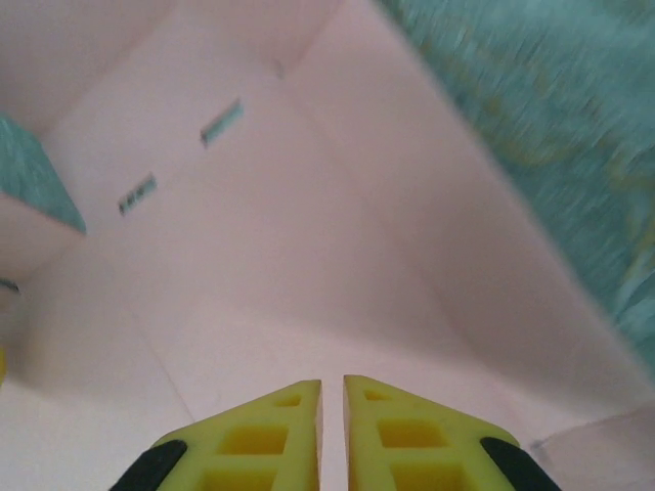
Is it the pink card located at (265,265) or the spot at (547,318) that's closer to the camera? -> the spot at (547,318)
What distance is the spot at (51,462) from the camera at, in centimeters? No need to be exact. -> 17 cm
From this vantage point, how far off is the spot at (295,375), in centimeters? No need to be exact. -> 14 cm
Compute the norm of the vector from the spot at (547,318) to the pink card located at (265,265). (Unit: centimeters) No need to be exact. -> 9 cm
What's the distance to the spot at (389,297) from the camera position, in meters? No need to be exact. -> 0.13 m
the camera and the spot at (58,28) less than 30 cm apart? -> yes
